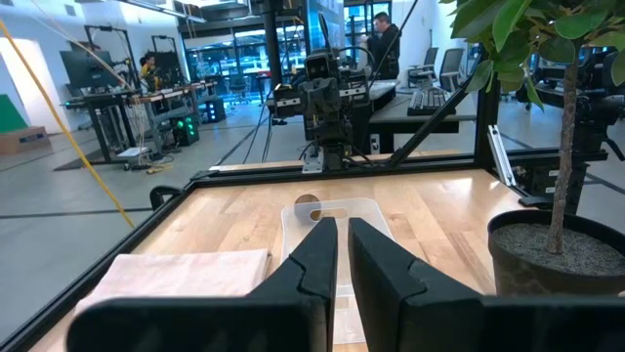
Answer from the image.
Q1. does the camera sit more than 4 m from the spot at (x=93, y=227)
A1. no

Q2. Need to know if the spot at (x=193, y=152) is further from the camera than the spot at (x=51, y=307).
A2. yes

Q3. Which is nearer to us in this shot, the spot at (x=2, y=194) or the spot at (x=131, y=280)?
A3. the spot at (x=131, y=280)

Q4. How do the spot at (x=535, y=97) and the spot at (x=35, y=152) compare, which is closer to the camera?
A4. the spot at (x=535, y=97)

